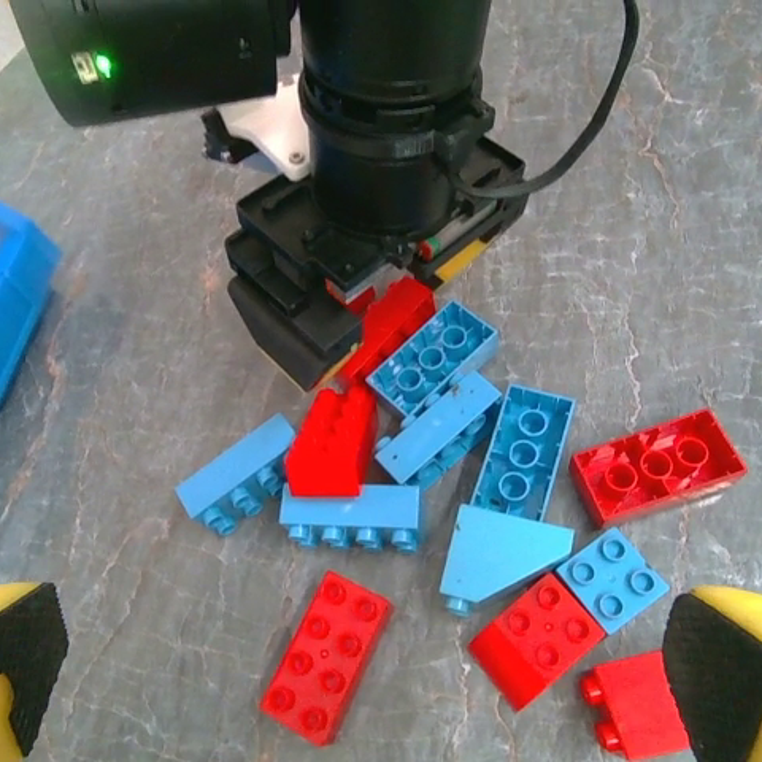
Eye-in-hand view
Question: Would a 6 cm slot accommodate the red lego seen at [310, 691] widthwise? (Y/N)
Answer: Y.

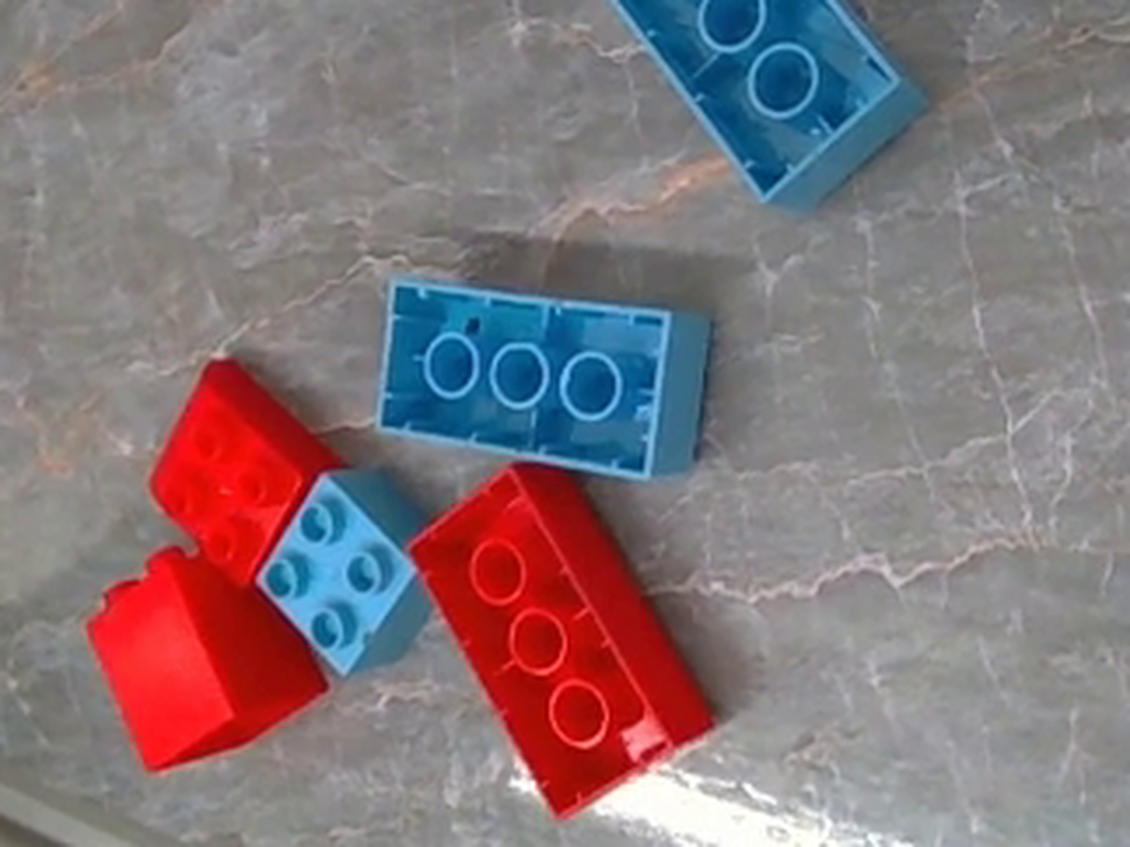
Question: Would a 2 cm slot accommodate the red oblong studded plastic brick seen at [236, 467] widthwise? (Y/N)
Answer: N.

